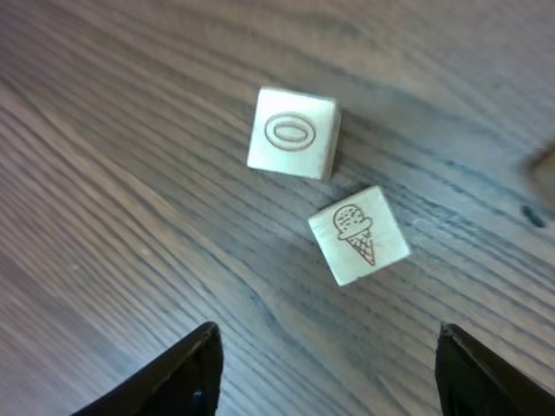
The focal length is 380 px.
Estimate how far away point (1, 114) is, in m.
0.184
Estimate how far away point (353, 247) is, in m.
0.141
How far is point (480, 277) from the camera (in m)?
0.166
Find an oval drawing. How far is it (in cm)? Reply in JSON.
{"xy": [288, 131], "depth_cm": 14.1}
